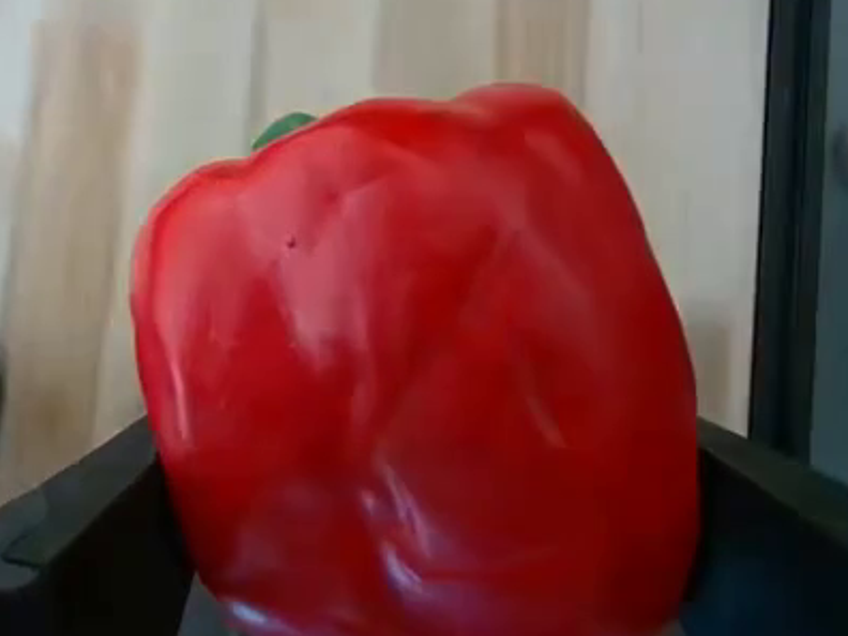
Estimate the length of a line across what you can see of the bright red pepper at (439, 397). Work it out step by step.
Physical span ≈ 6.1 cm
Edge pixels: (155, 433), (691, 367)
Span in the image = sqrt((691 - 155)^2 + (433 - 367)^2) = 540 px
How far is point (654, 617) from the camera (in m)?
0.077
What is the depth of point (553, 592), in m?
0.072
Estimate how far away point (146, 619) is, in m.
0.080
